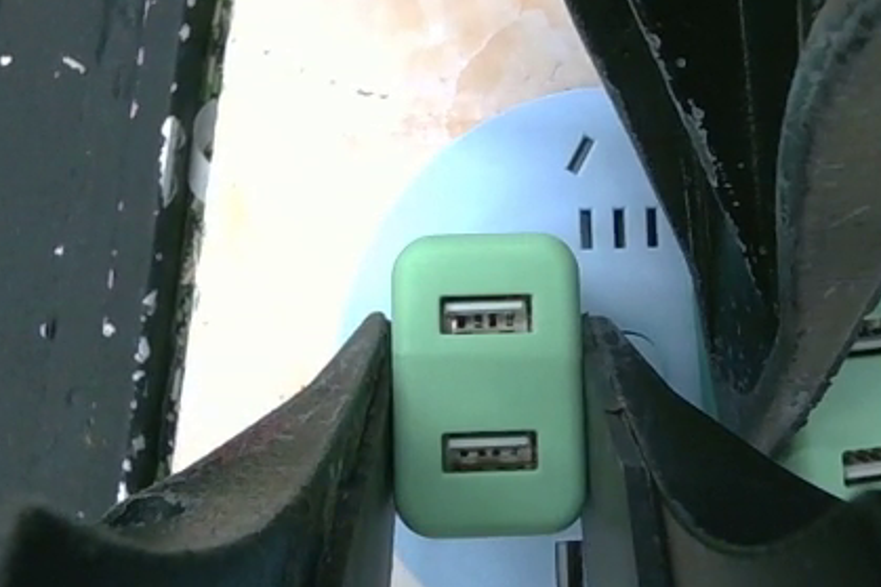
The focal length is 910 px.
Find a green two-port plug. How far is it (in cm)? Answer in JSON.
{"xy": [486, 306], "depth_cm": 12.0}
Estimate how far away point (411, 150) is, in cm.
19.9
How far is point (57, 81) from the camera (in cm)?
19.1
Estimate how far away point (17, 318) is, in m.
0.19
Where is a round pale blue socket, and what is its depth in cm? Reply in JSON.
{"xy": [543, 173], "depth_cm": 17.6}
